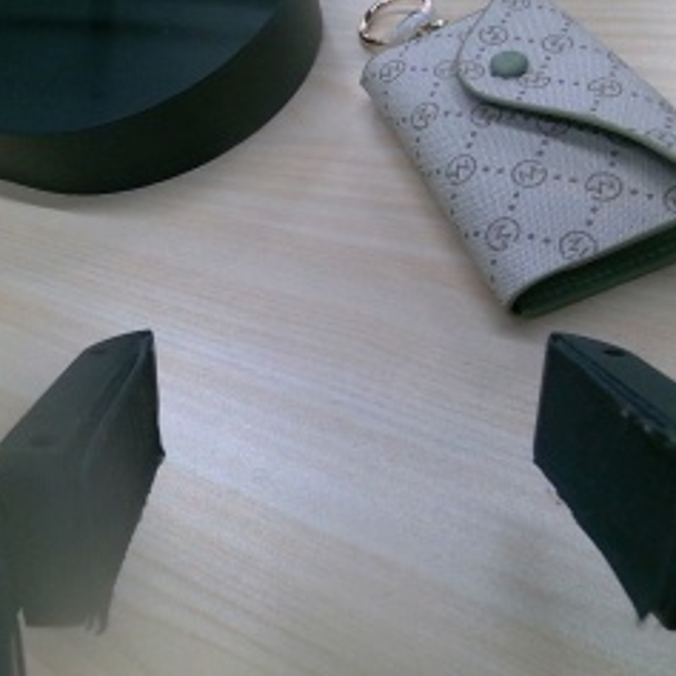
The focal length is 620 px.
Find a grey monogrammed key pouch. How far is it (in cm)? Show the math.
Position in the image: (586, 186)
Edges: (446, 210), (646, 83)
Apparent size = √((646 - 446)² + (210 - 83)²) = 237 px
Physical size ≈ 6.0 cm
Distance = focal length · physical size / apparent size = 620 · 6.0 / 237 = 15.7 cm
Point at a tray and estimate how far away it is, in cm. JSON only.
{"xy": [72, 92], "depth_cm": 25.7}
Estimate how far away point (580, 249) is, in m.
0.145
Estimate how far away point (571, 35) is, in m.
0.175
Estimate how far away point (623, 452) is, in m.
0.077
